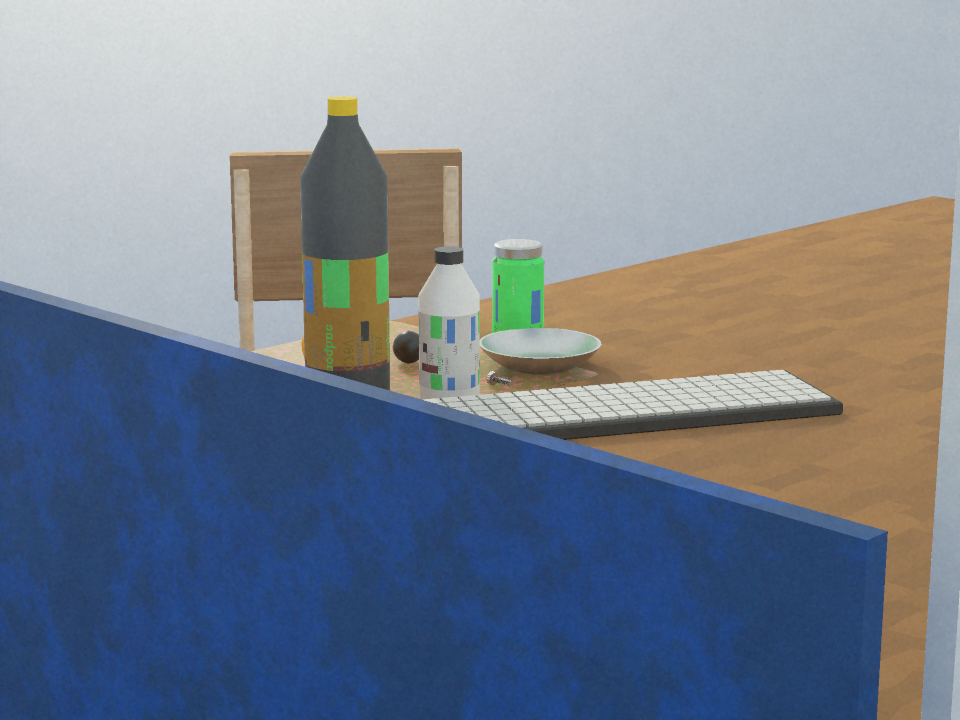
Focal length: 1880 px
depth from camera for the bottle seen at <346, 252>
Measure in meters.
1.87 m.
Depth estimate for the ball seen at <406, 347>, please. Measure in meters.
2.07 m.
Camera-to-bowl seen at <540, 349> range? Measure in meters.
2.12 m.
Say the depth of point <313, 344>. Measure in meters.
1.91 m.
Where along the depth axis is point <526, 328>, counting from the camera? Measure in meters.
2.13 m.
Give the depth of point <384, 143> relative to the camera. Measure in meters.
4.81 m.
